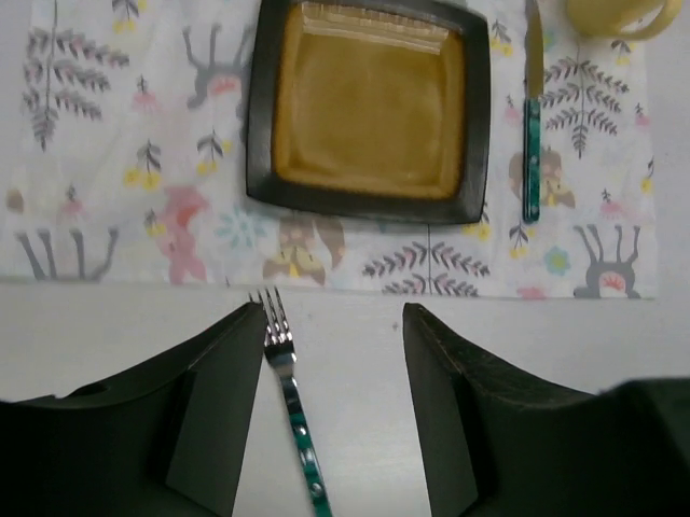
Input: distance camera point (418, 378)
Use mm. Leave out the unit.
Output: 121
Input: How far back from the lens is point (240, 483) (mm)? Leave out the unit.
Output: 313
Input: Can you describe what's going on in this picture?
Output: A dark gripper reaches in from the bottom of the view, with a green-handled fork lying on a white surface between its fingers. Beyond it, a cloth printed with animals and plants holds a square dark-rimmed dish, a knife and part of a yellow cup.
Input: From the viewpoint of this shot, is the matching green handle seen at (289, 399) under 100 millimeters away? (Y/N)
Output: N
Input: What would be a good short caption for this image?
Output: Robot gripper over a table setting
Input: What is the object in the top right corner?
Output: A yellow cup or mug
